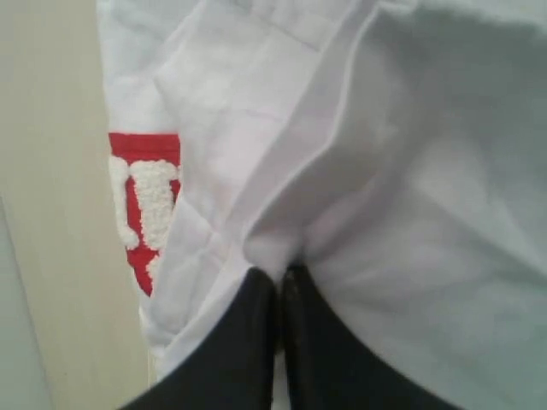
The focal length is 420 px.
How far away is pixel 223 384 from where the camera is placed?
0.212 ft

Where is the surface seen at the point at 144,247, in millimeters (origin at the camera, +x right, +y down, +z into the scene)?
(-63, 30, 207)

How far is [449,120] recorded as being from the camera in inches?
5.20

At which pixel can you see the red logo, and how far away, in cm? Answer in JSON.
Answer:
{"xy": [141, 206], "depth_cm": 20.1}

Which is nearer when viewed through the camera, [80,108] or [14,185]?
[80,108]

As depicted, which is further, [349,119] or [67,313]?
[67,313]

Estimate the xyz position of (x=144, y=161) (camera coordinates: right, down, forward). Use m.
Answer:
(-0.059, -0.012, 0.196)

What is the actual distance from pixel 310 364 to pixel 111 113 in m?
0.174

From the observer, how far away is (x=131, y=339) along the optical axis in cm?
30.9

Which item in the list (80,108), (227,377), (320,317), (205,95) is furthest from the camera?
(80,108)

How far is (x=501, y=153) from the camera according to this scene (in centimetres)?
12.9

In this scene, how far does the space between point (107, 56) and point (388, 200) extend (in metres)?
0.150

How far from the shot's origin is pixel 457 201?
0.433 feet

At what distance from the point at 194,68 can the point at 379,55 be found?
0.256 ft

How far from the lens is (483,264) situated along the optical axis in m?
0.132

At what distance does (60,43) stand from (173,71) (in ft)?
0.432

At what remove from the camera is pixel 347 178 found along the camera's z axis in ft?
0.449

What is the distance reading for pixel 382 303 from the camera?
14.0cm
